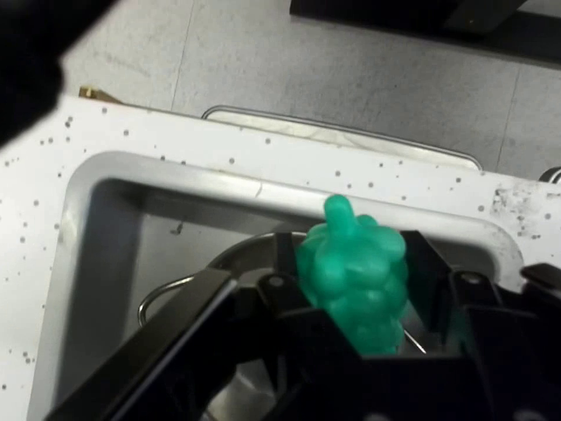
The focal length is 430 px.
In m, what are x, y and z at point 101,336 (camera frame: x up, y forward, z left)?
(-0.082, 0.277, 0.116)

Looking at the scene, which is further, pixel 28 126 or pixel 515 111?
pixel 515 111

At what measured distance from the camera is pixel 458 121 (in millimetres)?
774

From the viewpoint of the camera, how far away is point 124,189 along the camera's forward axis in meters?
0.254

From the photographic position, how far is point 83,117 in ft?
0.786

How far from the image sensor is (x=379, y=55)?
2.569ft

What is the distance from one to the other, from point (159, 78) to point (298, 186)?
2.191 ft

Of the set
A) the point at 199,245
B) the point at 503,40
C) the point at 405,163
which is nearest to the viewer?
the point at 405,163

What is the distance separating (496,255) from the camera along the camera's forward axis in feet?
0.740

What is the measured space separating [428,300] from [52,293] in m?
0.206

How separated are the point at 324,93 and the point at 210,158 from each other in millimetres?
597

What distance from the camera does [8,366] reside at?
0.807 ft

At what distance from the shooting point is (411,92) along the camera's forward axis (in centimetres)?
78.0

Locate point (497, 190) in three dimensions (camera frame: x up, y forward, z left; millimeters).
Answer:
(10, 227, -114)

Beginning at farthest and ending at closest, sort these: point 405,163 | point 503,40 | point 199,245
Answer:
point 503,40 → point 199,245 → point 405,163

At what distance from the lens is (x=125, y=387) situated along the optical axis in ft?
0.260

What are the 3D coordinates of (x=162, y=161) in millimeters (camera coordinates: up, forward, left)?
(27, 235, 65)

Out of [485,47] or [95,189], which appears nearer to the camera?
[95,189]

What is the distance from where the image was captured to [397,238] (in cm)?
14.8

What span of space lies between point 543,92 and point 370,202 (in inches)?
27.93

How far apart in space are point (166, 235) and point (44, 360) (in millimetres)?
101

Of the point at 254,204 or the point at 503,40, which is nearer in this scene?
the point at 254,204

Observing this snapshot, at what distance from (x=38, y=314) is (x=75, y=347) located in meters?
0.029
